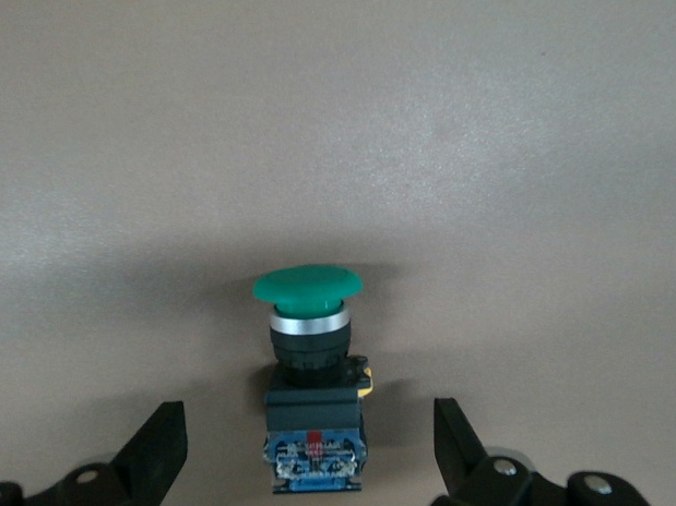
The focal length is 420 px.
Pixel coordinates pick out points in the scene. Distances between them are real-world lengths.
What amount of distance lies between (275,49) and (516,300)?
0.134 metres

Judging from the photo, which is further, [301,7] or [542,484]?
[301,7]

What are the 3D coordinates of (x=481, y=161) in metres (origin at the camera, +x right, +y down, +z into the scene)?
(0.055, -0.035, 0.162)

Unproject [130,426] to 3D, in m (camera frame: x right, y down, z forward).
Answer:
(-0.085, 0.072, 0.172)

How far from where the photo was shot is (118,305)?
0.168 m

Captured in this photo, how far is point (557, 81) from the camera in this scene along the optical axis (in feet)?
0.522

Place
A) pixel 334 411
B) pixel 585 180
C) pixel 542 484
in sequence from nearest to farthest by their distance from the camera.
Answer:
pixel 542 484 → pixel 334 411 → pixel 585 180

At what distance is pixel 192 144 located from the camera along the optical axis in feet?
0.532

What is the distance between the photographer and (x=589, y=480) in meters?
0.097

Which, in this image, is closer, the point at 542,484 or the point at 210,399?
the point at 542,484

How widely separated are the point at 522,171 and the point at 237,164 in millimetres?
110

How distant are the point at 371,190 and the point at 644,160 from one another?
10.6cm

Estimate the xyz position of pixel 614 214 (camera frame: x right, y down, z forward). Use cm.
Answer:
(10.8, -1.5, 16.4)

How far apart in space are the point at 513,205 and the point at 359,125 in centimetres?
6.7

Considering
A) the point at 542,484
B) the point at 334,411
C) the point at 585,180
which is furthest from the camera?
the point at 585,180

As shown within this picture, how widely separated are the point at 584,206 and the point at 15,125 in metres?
0.223

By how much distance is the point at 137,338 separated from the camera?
0.555ft

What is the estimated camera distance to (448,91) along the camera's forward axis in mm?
160

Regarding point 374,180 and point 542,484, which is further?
point 374,180

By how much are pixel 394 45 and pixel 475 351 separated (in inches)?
4.85

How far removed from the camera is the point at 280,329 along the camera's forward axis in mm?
143

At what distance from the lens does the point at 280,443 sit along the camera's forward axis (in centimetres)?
14.2

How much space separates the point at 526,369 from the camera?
0.557 feet
